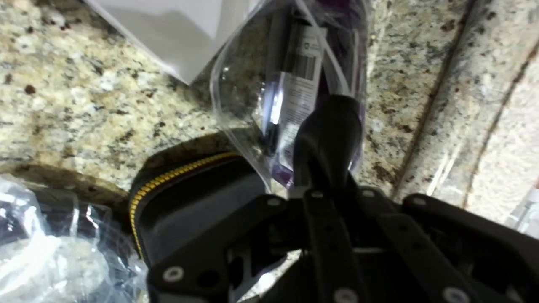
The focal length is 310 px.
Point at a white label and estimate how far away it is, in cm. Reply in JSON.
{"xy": [305, 56], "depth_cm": 24.8}
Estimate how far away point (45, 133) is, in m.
0.19
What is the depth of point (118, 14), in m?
0.15
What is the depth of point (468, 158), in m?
0.30
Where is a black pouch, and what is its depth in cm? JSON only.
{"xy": [190, 194], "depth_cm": 21.1}
